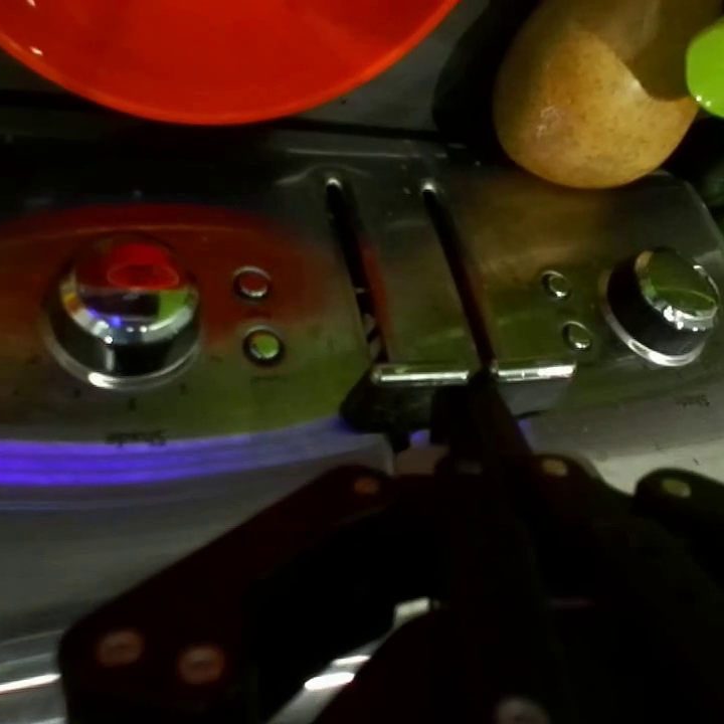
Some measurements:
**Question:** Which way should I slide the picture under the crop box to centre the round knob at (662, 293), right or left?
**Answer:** Left.

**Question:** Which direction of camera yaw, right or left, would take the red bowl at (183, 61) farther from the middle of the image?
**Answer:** Right.

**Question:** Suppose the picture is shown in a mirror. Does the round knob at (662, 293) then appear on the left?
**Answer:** Yes.

